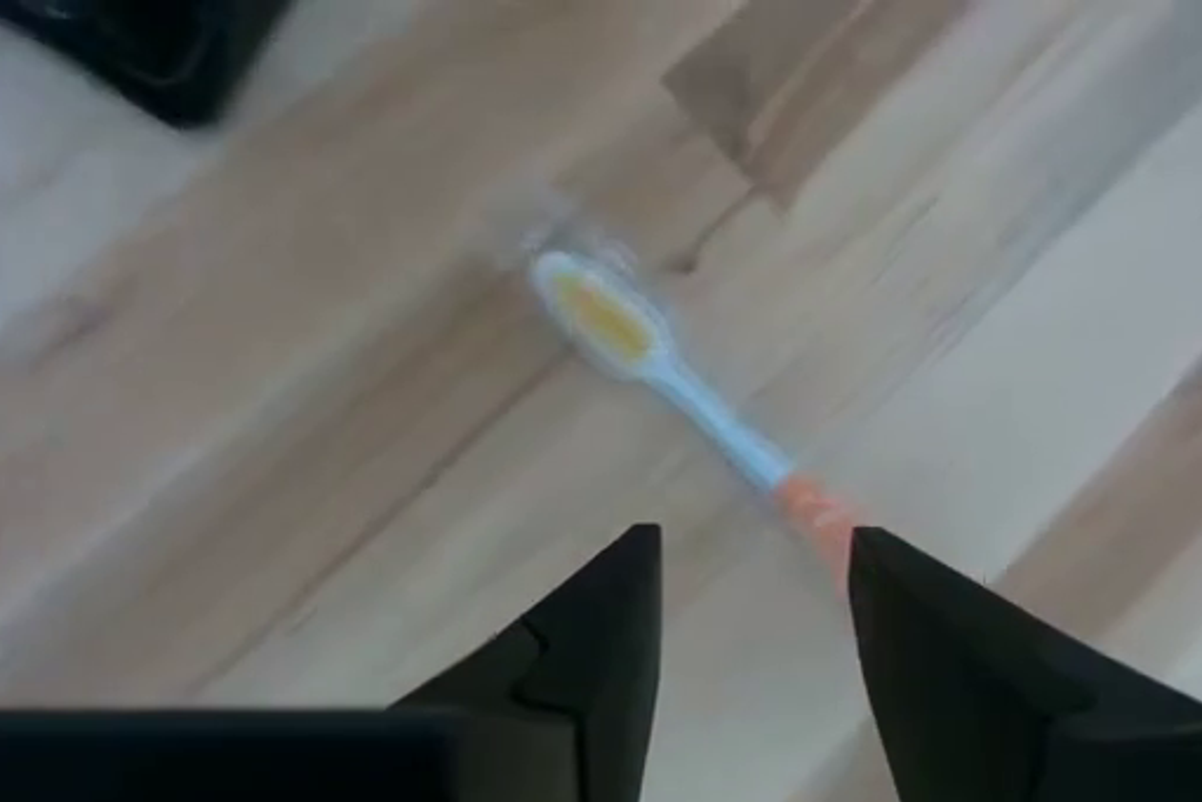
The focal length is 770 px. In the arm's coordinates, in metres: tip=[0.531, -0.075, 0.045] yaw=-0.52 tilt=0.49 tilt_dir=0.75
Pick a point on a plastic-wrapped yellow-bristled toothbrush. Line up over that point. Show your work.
Plastic-wrapped yellow-bristled toothbrush: at (603, 313)
Going straight down, the gripper lands at: (697, 541)
Offset right in the image ≈ -0.019 m
Offset up in the image ≈ 0.048 m
Image right, in the arm's axes = (cos(yaw), sin(yaw)) = (cos(-0.52), sin(-0.52)) = (0.868, -0.497)
Image up, in the arm's axes = (-sin(yaw), cos(yaw)) = (0.497, 0.868)
Move = offset right · image right + offset up · image up = -0.019 · (0.868, -0.497) + 0.048 · (0.497, 0.868) = (0.007, 0.051) m
Goal = tip + move = (0.531, -0.075) + (0.007, 0.051) = (0.538, -0.024) m
Length of the move = √(0.007² + 0.051²) = 0.051 m
Already lined up (within 0.02 m)? 0.051 ≥ 0.02, so no
